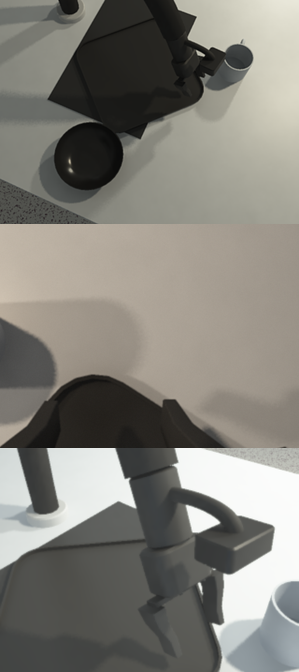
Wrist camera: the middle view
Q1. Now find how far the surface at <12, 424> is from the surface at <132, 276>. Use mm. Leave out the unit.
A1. 197

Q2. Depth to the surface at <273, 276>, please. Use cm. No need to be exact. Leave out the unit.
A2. 28

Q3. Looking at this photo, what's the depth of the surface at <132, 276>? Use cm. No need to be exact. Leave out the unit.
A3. 23

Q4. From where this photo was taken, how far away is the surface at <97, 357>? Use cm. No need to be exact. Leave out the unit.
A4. 20

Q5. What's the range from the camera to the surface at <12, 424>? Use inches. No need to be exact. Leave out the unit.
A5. 6

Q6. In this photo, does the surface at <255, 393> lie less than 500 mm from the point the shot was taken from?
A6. yes

